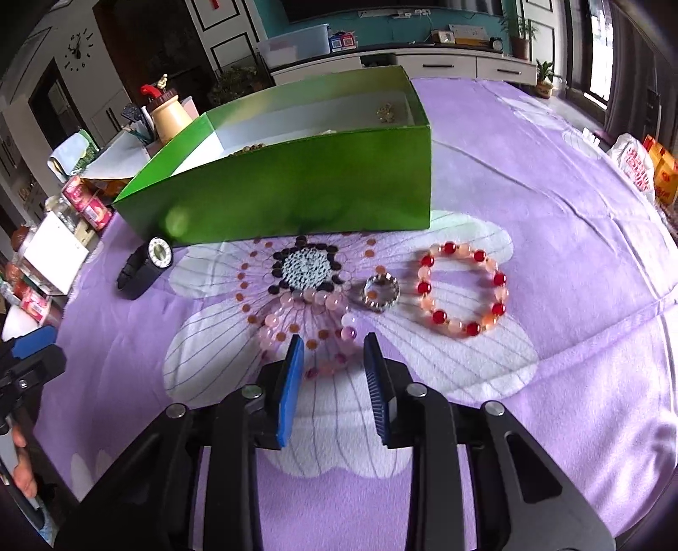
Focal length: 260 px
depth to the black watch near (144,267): 7.0 inches
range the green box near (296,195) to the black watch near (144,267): 5.8 inches
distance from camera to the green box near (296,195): 6.1 inches
